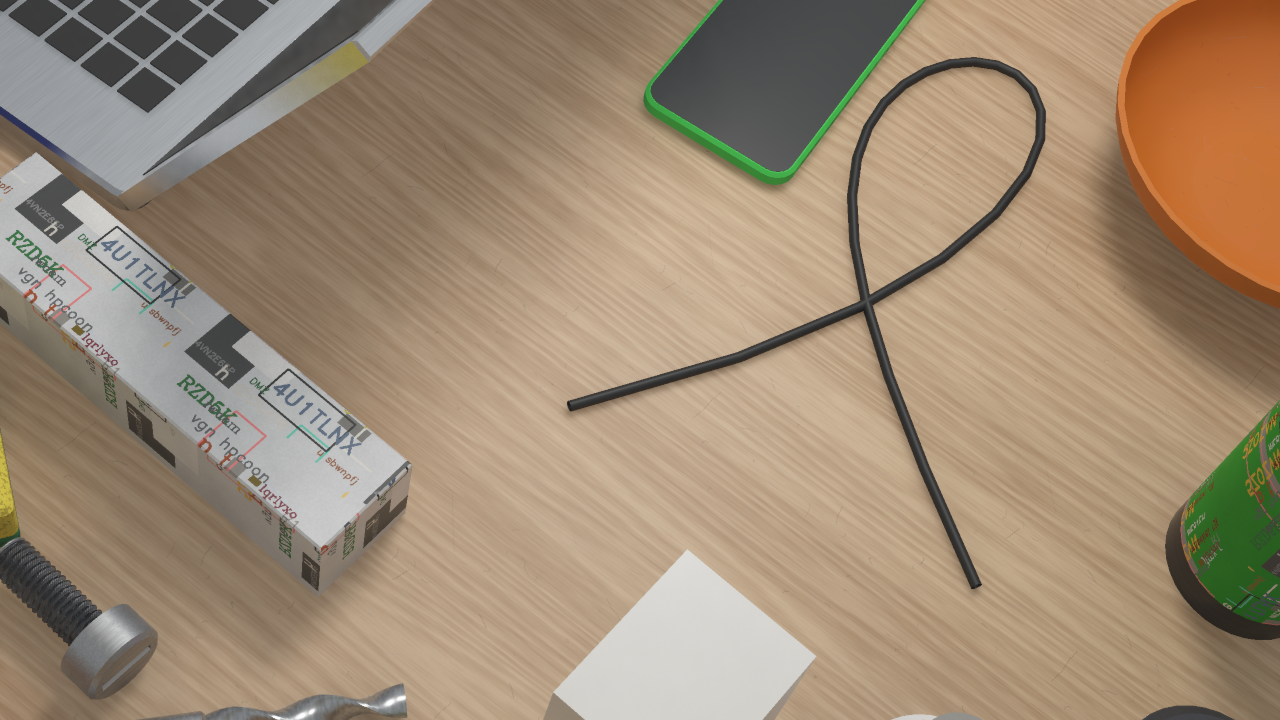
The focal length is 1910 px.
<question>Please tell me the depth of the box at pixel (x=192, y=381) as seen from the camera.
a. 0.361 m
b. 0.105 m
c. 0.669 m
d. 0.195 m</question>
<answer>c.</answer>
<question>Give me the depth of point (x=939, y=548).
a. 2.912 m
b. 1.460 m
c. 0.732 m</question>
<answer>c.</answer>
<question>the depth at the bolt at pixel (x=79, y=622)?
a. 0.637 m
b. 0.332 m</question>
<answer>a.</answer>
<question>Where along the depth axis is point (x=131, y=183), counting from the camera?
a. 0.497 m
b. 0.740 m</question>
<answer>b.</answer>
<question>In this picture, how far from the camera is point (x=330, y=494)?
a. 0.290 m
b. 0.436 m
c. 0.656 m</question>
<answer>c.</answer>
